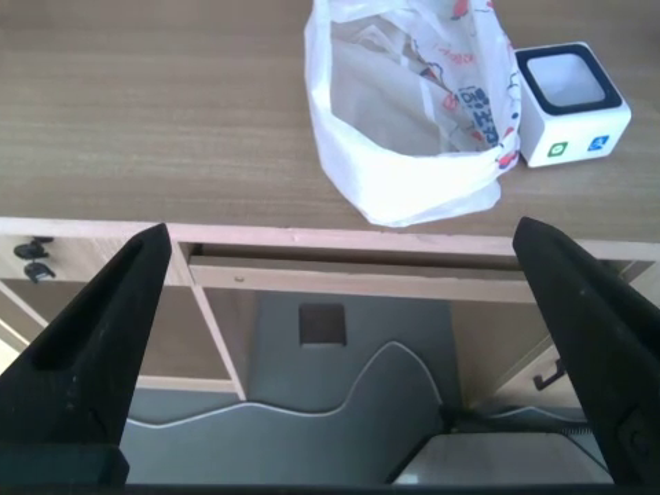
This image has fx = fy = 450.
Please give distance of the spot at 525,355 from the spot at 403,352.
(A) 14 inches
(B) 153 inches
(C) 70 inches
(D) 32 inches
(A)
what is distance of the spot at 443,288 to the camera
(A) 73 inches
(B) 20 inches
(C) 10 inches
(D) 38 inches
(B)
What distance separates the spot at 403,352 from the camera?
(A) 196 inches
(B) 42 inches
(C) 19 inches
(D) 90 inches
(B)
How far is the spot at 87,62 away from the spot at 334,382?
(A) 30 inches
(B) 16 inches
(A)
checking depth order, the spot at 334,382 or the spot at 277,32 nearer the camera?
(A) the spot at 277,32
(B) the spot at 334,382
(A)
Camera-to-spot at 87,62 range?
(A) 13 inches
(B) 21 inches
(B)
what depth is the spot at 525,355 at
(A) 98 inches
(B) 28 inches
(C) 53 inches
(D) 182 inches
(B)
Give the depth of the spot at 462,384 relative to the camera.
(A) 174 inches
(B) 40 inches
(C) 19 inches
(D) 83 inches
(B)
